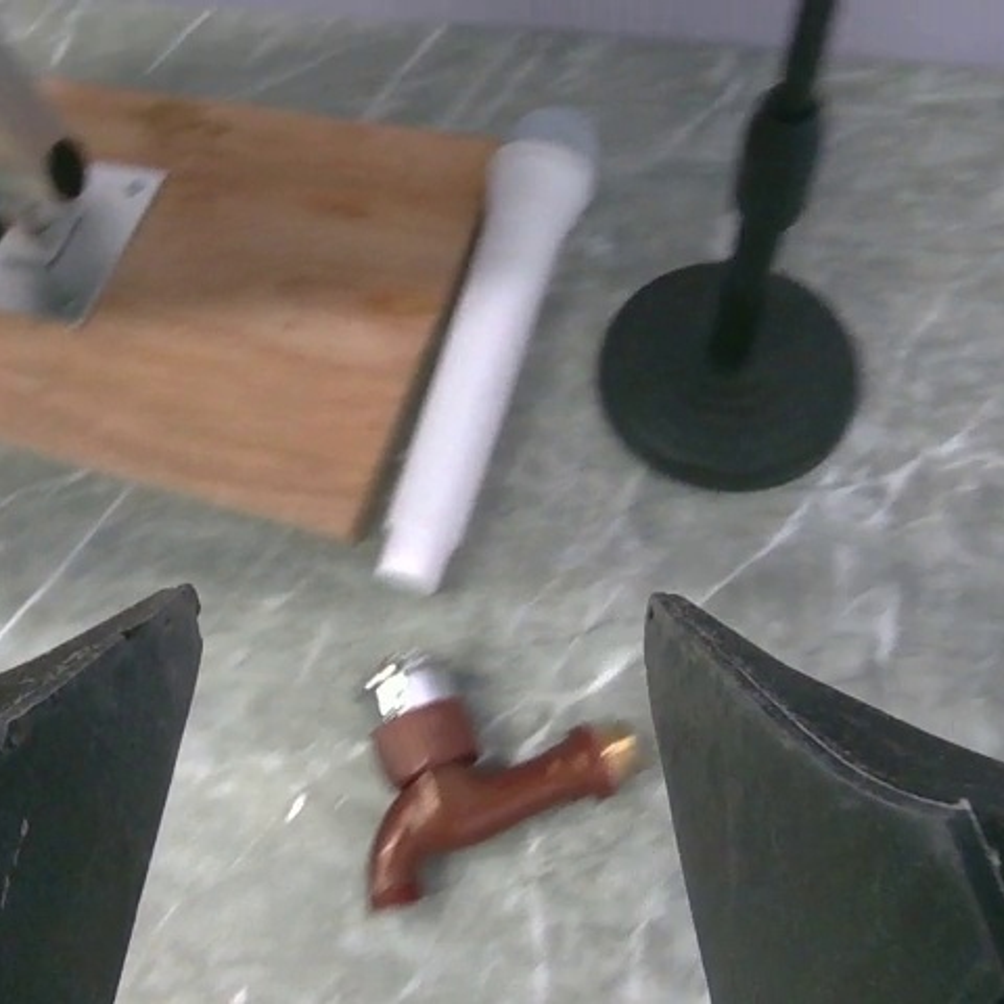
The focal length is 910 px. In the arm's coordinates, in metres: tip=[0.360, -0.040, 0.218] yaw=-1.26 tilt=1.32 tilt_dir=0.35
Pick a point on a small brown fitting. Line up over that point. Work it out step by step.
Small brown fitting: at (463, 800)
Where the gripper would land: (515, 782)
Offset right in the picture: about -0.018 m
Offset up in the picture: about -0.007 m
Picture right, in the arm's axes = (cos(yaw), sin(yaw)) = (cos(-1.26), sin(-1.26)) = (0.306, -0.952)
Picture up, in the arm's axes = (-sin(yaw), cos(yaw)) = (0.952, 0.306)
Move = offset right * picture right + offset up * picture up = -0.018 * (0.306, -0.952) + (-0.007) * (0.952, 0.306) = (-0.012, 0.015) m
Target = tip + move = (0.360, -0.040) + (-0.012, 0.015) = (0.348, -0.025) m
Distance to move = sqrt((-0.012)^2 + 0.015^2) = 0.019 m
Lined up already (within 0.02 m)? 0.019 < 0.02, so yes
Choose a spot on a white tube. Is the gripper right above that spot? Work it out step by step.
White tube: at (542, 166)
Where the gripper would land: (515, 782)
Offset right in the picture: about 0.022 m
Offset up in the picture: about 0.261 m
Picture right, in the arm's axes = (cos(yaw), sin(yaw)) = (cos(-1.26), sin(-1.26)) = (0.306, -0.952)
Picture up, in the arm's axes = (-sin(yaw), cos(yaw)) = (0.952, 0.306)
Move = offset right * picture right + offset up * picture up = 0.022 * (0.306, -0.952) + 0.261 * (0.952, 0.306) = (0.255, 0.059) m
Target = tip + move = (0.360, -0.040) + (0.255, 0.059) = (0.615, 0.019) m
Distance to move = sqrt(0.255^2 + 0.059^2) = 0.262 m
Lined up (within 0.02 m)? 0.262 >= 0.02, so no
